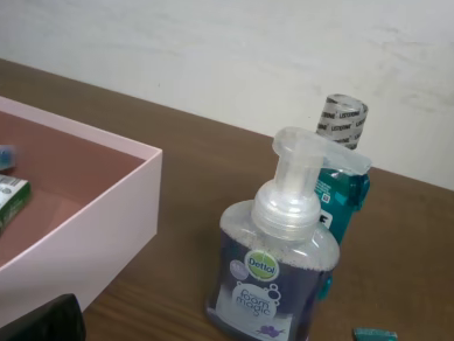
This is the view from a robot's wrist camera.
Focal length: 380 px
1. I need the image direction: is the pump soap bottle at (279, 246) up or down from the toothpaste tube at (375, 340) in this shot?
up
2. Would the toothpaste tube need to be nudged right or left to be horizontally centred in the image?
left
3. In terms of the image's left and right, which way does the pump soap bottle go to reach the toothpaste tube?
right
